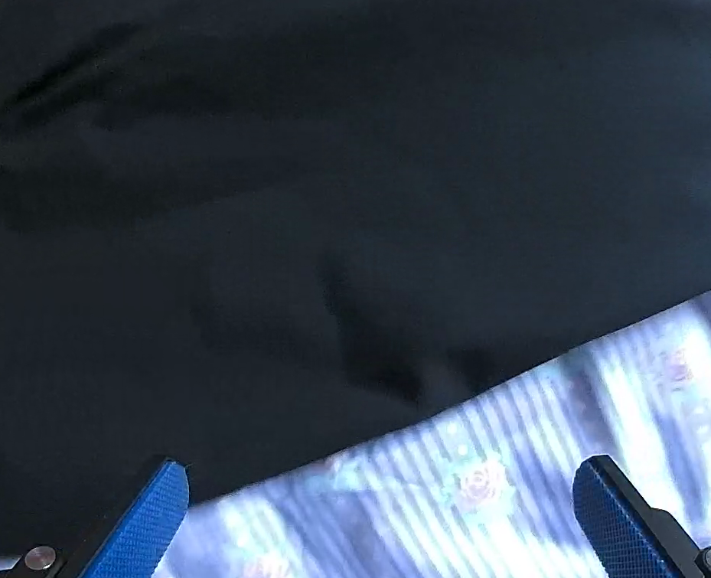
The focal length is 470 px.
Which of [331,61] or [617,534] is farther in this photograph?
[331,61]

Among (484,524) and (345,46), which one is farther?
(345,46)

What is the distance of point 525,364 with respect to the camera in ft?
0.55

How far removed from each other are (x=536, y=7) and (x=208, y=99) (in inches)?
6.49

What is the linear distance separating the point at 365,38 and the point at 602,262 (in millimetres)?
144

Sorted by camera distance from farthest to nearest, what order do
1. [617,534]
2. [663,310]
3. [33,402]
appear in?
[33,402] → [663,310] → [617,534]

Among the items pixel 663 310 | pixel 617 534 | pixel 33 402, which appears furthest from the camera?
pixel 33 402

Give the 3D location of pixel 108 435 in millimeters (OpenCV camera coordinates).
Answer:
(-112, 64, 182)

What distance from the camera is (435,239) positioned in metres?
0.18

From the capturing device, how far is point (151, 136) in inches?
7.85

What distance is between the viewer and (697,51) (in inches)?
6.96

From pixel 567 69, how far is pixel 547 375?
14.0 cm

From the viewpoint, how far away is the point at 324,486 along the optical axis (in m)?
0.17

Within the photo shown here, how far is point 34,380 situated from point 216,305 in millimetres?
108

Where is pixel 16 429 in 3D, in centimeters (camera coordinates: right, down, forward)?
(-17.4, 6.8, 18.6)

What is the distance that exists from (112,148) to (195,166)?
4.9 centimetres

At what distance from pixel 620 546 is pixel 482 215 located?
132mm

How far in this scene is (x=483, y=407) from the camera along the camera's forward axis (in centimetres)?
17.2

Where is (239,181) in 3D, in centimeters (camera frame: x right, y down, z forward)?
(-5.0, -4.6, 19.4)

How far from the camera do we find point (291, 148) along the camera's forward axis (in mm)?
193

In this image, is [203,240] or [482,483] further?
[203,240]

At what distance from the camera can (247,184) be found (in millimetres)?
193

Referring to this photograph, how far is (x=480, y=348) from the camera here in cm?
16.9
